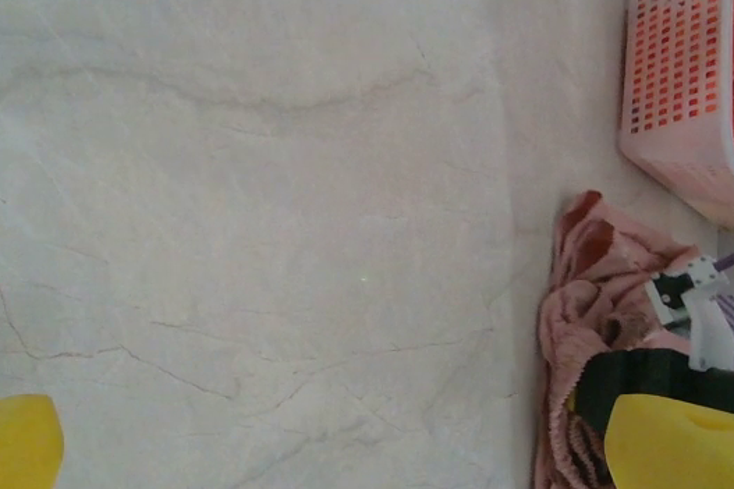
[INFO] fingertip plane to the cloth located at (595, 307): 290mm
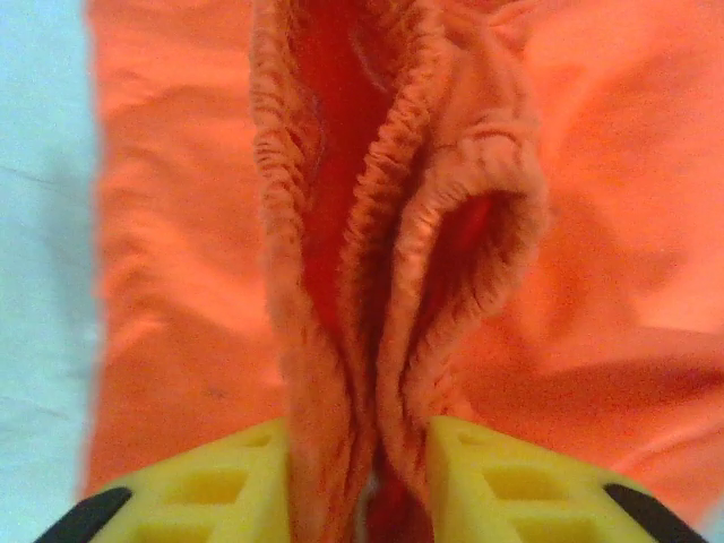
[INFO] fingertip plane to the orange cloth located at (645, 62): 127mm
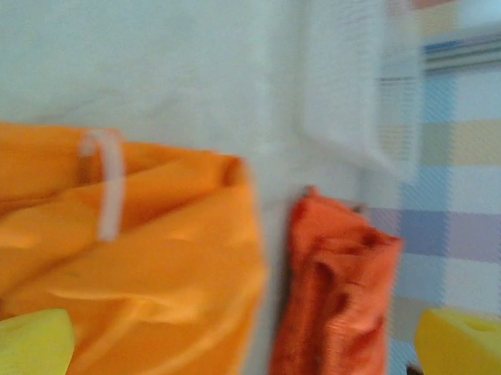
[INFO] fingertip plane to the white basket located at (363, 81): 323mm
